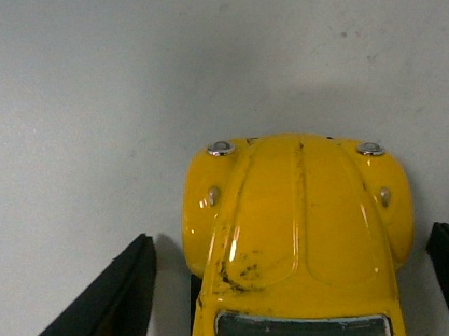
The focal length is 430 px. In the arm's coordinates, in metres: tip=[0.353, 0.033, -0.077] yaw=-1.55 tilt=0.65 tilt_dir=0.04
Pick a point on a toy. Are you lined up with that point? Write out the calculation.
Toy: at (297, 222)
Where the gripper would land, going straight down: (273, 240)
Error right in the picture: about 0.003 m
Error up in the picture: about 0.005 m
Picture right, in the arm's axes = (cos(yaw), sin(yaw)) = (cos(-1.55), sin(-1.55)) = (0.021, -1.000)
Picture up, in the arm's axes = (-sin(yaw), cos(yaw)) = (1.000, 0.021)
Move = error right * picture right + error up * picture up = 0.003 * (0.021, -1.000) + 0.005 * (1.000, 0.021) = (0.005, -0.003) m
Target = tip + move = (0.353, 0.033) + (0.005, -0.003) = (0.358, 0.030) m
Distance to move = sqrt(0.005^2 + (-0.003)^2) = 0.006 m
Lined up (within 0.02 m)? 0.006 < 0.02, so yes
